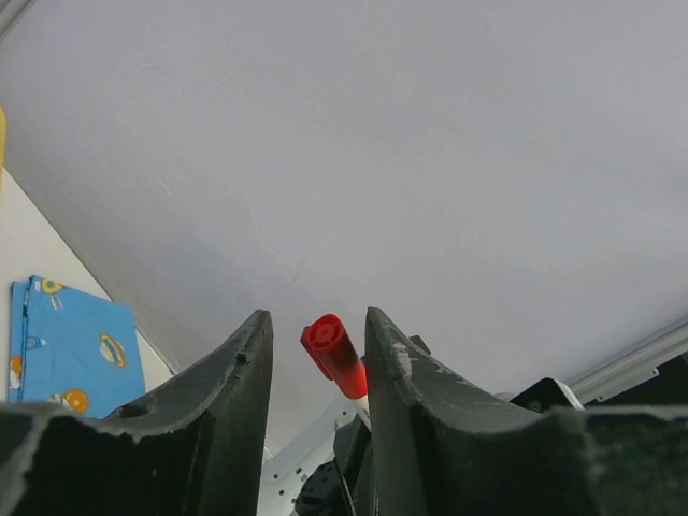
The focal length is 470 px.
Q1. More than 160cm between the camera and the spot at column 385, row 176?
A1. No.

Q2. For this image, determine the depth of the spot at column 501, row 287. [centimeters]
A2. ~73.0cm.

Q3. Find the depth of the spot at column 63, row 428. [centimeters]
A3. ~3.8cm.

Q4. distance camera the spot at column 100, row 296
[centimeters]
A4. ~71.5cm.

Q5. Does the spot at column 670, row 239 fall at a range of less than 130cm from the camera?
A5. Yes.

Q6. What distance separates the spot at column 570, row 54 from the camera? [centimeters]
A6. ~63.8cm.

